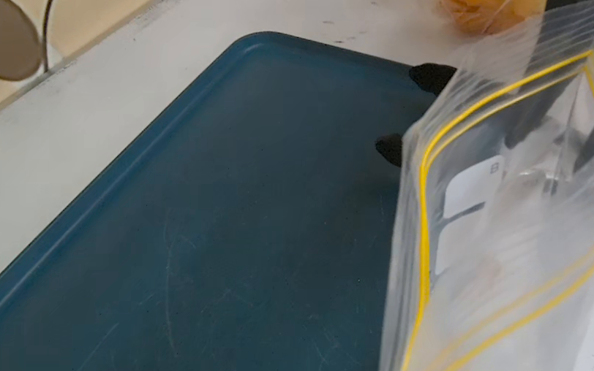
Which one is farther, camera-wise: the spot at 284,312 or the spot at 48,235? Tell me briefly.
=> Probably the spot at 48,235.
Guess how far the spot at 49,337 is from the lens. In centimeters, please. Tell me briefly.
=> Depth: 31.3 centimeters.
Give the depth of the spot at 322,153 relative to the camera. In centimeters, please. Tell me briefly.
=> It's 38.9 centimeters away.
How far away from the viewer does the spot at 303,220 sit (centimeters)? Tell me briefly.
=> I'd estimate 34.7 centimeters.
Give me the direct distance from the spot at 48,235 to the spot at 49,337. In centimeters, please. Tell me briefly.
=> Around 7.1 centimeters.
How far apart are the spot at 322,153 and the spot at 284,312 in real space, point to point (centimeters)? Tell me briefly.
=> About 13.3 centimeters apart.
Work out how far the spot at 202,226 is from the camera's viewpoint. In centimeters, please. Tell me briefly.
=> Depth: 35.3 centimeters.
